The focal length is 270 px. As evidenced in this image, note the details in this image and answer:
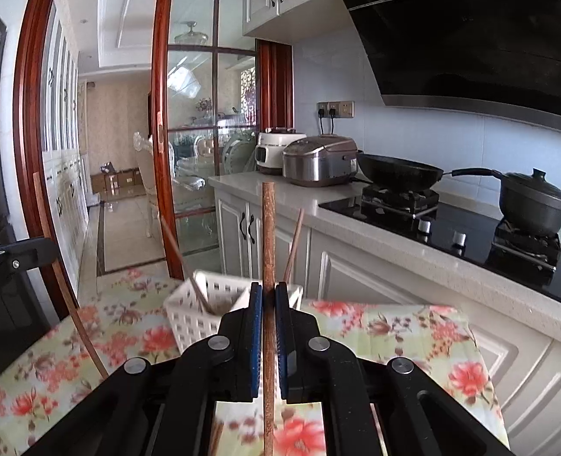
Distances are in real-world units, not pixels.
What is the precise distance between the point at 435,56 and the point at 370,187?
21.46 inches

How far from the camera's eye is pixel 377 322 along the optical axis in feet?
1.512

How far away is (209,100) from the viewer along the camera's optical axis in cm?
142.2

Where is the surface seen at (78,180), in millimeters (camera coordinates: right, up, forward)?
(-2381, 565, 2460)

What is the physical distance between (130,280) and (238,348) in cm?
62.5

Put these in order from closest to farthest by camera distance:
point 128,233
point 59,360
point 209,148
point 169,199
point 59,360, point 169,199, point 209,148, point 128,233

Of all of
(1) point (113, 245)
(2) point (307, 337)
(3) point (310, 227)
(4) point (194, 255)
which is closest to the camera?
(2) point (307, 337)

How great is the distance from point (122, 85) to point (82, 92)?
3.580ft

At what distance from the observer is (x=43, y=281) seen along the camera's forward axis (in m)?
0.973

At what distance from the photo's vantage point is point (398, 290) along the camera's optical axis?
0.591 metres

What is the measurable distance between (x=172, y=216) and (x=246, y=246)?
53.4cm

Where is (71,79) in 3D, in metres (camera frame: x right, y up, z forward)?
(-2.299, 1.658, 1.929)

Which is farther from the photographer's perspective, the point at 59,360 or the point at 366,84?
the point at 366,84

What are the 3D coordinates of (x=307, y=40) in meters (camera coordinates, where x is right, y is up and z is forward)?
(0.180, 1.139, 1.329)

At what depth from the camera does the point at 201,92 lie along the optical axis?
4.521 ft

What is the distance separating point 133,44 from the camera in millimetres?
3157

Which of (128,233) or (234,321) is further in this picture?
(128,233)

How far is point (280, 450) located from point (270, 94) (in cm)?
173.7

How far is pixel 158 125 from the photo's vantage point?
1.237 meters

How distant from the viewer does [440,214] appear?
769 millimetres

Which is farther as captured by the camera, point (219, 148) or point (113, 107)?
point (113, 107)

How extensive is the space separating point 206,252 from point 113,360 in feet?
4.522

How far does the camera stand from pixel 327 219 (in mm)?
736
